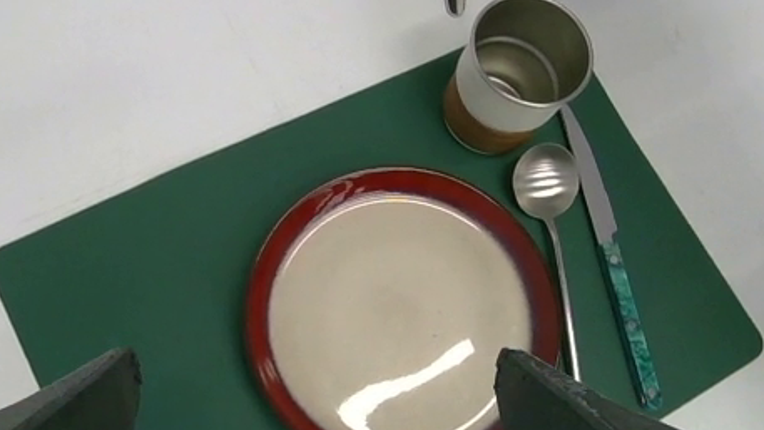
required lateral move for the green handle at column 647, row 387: Right
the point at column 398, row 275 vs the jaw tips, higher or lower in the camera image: Higher
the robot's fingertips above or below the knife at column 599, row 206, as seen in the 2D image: Below
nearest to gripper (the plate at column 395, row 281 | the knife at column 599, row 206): The plate
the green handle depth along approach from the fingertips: 141mm
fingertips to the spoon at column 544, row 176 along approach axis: 260mm
